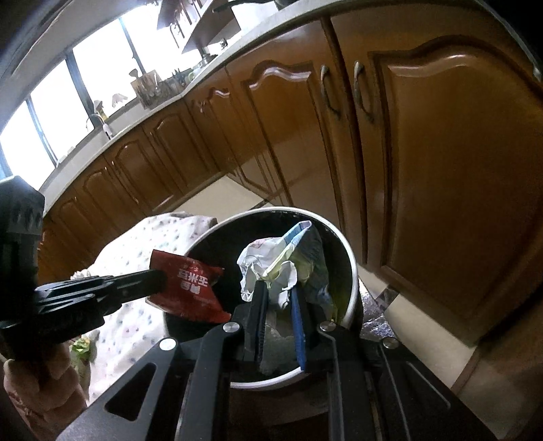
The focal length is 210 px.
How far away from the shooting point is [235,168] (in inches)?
49.41

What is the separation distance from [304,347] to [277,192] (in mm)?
880

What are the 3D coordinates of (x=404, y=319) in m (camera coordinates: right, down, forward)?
(0.396, 0.267, 0.519)

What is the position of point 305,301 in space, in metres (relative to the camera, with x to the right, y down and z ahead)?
(0.015, 0.035, 0.101)

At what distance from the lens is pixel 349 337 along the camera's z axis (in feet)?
0.235

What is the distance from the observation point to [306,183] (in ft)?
2.164

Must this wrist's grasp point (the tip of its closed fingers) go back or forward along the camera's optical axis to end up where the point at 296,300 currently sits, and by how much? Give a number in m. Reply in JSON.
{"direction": "back", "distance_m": 0.027}

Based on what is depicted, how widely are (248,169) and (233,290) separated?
34.93 inches

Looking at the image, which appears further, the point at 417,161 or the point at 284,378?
the point at 417,161

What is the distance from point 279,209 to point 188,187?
1524 mm

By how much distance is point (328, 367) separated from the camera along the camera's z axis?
64 millimetres

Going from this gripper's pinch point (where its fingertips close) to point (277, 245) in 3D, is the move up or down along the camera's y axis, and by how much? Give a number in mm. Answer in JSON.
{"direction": "up", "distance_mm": 28}

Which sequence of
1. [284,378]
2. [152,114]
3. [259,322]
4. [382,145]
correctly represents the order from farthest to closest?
[152,114] > [382,145] > [284,378] > [259,322]

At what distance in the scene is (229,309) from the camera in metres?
0.263

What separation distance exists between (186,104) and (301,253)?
1.589 m

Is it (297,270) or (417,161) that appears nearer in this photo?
(297,270)

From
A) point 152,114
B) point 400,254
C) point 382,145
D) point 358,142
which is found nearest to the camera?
point 382,145

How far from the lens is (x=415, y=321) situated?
49.7 cm

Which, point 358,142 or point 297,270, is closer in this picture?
point 297,270

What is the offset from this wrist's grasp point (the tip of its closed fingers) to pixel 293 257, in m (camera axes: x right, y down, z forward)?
(0.009, -0.022, -0.003)

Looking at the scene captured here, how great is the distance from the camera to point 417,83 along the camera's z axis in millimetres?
185

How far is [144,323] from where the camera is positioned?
0.734 ft

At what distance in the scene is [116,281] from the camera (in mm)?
111

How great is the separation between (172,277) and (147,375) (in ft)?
0.364

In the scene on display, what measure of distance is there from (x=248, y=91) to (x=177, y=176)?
1144 millimetres

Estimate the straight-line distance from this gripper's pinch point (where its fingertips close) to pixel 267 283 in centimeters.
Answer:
1.0

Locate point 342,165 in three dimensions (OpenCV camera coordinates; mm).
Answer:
(153, -155, 450)
